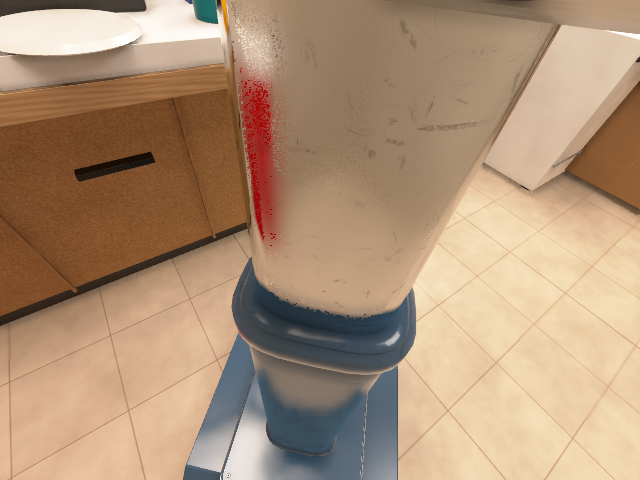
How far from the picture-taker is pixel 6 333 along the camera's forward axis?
107.7 cm

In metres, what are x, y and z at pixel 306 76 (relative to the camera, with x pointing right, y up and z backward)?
(-0.005, 0.061, -0.108)

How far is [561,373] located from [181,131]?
1.70 metres

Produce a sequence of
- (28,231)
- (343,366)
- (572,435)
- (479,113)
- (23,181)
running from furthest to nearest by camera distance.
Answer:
1. (572,435)
2. (28,231)
3. (23,181)
4. (343,366)
5. (479,113)

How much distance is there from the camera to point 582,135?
1701mm

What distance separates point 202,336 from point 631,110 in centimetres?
259.7

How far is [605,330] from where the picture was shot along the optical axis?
50.70 inches

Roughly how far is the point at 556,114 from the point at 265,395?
6.896 ft

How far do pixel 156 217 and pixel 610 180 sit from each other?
2659mm

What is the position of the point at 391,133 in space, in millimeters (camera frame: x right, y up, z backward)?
(29, 43, -117)

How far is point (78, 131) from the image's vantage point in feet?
2.75

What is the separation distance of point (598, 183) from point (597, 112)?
620 millimetres

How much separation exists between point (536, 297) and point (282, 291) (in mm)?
1580

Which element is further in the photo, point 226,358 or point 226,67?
point 226,358

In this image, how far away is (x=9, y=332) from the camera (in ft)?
3.54

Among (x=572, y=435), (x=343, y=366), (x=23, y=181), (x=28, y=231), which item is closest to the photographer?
(x=343, y=366)

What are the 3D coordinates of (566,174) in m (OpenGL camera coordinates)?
(1.798, 0.478, -2.119)

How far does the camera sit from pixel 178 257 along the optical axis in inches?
53.65

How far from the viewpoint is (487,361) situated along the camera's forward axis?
3.781 feet

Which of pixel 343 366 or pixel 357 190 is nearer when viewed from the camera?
pixel 357 190

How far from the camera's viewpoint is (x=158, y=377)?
1020 mm

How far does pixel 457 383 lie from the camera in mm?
1088

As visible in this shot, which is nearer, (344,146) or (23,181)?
(344,146)
